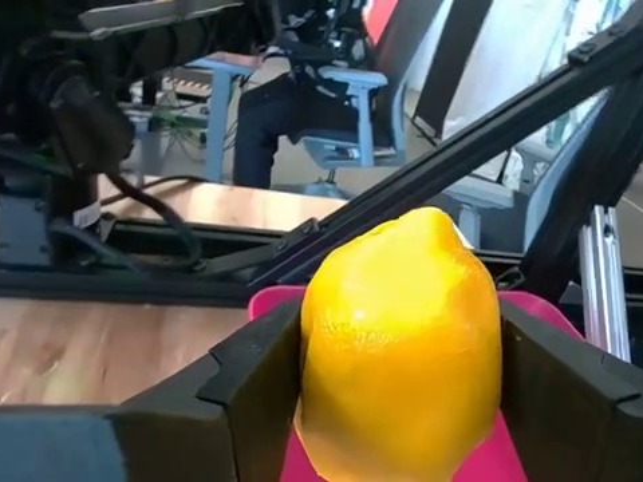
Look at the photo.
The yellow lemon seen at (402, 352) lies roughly 3.0 cm from the fingertips.
